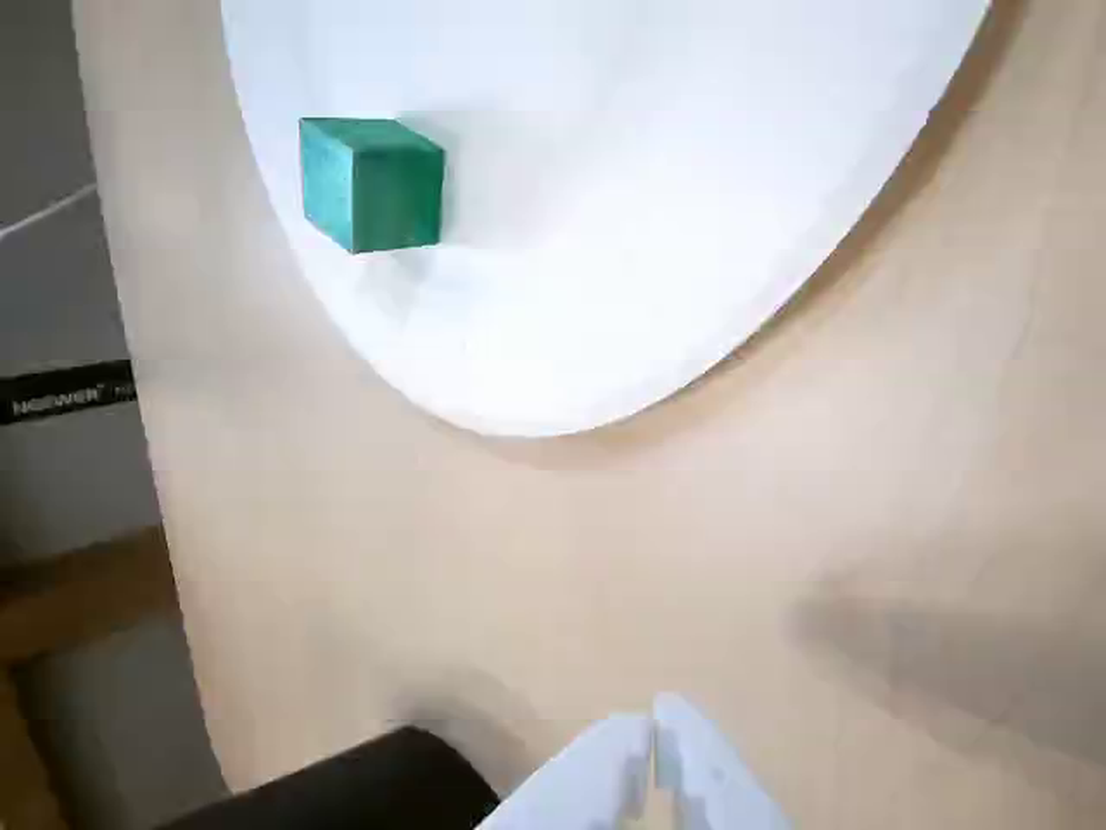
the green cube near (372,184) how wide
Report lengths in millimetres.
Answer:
30 millimetres, roughly.
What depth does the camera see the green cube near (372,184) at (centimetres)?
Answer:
Estimated at 12.2 centimetres.
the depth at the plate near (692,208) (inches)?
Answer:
3.9 inches from the camera.
